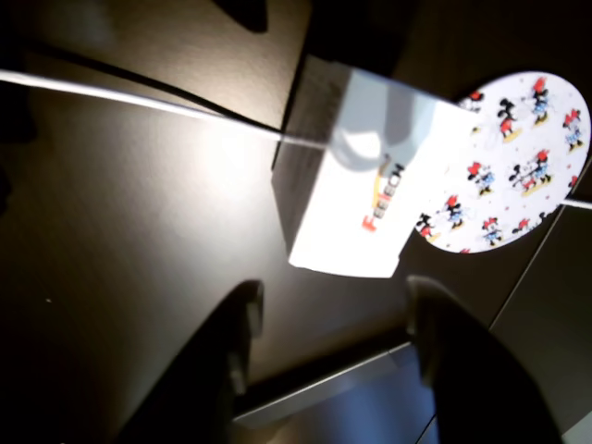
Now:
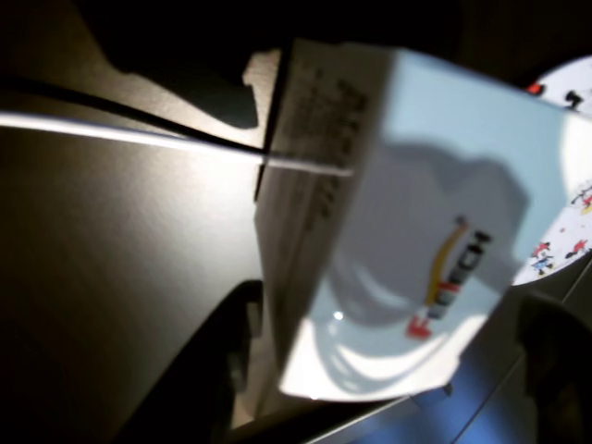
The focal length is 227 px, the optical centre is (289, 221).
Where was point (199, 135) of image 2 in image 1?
[236, 116]
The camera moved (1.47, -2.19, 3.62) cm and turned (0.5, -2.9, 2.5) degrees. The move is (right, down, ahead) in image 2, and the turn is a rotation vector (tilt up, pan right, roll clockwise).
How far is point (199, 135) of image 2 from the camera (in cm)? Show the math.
In image 1: (236, 116)
Lens distortion: small
With the camera's turn undone = (236, 116) rotated by (-0.5, 2.9, -2.5) degrees = (244, 122)
Parallax in x = 244 − 199 = 45 px
Pixels from centre = 244 − 289 = -45 px
Depth = (focal length × move right − pixels from centre × move ahead) ÷ parallax = (227 × 1.47 − (-45) × 3.62) ÷ 45 = (333.69 − (-162.9)) ÷ 45 = 496.59 ÷ 45 = 11.0 cm
